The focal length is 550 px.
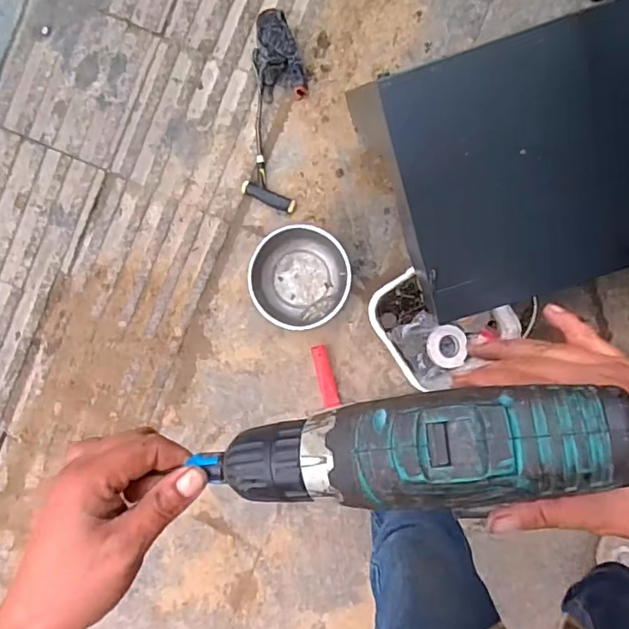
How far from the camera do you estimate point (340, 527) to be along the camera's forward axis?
114.4cm

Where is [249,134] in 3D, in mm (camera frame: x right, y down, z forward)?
(-139, -387, 1182)

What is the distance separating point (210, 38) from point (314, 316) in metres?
0.656

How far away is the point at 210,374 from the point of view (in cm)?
116.6

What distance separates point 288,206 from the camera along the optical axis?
3.814ft

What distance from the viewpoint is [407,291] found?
105.4cm

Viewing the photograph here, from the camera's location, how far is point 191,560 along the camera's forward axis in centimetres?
114.8

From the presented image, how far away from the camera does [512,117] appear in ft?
2.393

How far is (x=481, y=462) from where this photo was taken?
0.735ft

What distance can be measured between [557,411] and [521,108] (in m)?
0.617

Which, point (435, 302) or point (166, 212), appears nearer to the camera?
point (435, 302)

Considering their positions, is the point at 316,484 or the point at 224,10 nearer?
the point at 316,484

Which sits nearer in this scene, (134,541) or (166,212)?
(134,541)

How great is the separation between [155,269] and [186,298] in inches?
3.66

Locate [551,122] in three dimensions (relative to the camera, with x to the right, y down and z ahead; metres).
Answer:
(0.313, -0.253, 0.728)

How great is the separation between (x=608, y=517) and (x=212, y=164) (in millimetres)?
1080

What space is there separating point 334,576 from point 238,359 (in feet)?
1.602

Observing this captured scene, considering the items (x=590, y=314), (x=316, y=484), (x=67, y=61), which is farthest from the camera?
(x=67, y=61)

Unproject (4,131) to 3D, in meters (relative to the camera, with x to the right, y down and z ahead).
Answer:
(-0.695, -0.410, 1.235)

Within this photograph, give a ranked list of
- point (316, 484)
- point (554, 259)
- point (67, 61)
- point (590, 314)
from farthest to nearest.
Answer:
point (67, 61) → point (590, 314) → point (554, 259) → point (316, 484)

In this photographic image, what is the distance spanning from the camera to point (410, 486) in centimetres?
23.7

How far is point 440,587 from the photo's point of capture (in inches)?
24.70

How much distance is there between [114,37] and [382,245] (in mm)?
757
